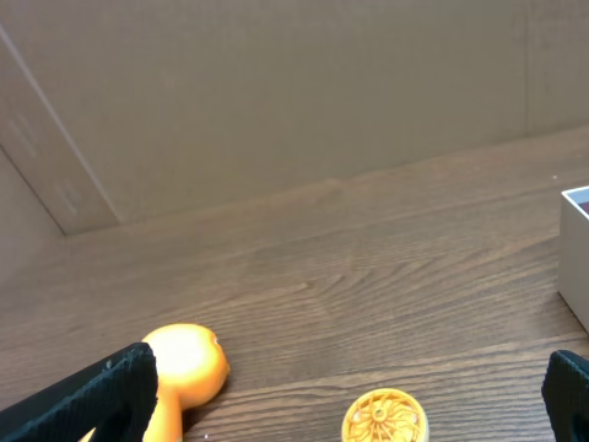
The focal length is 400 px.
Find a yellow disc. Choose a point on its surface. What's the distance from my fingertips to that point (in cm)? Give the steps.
Where the fingertips would meet: pixel (350, 363), depth ≈ 9.5 cm
Yellow disc: pixel (385, 415), depth ≈ 23.7 cm
Forward = object depth - fingertip depth = 23.7 - 9.5 = 14.2 cm
Right of the fingertips ≈ 2.0 cm
Down from the fingertips ≈ 8.1 cm
Total distance = sqrt(forward^2 + right^2 + down^2) = sqrt(14.2^2 + 2.0^2 + 8.1^2) = 16.5 cm
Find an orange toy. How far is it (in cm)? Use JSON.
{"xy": [193, 366], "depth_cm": 28.0}
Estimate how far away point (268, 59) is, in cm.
52.6
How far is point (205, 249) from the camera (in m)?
0.51
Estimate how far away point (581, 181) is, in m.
0.45
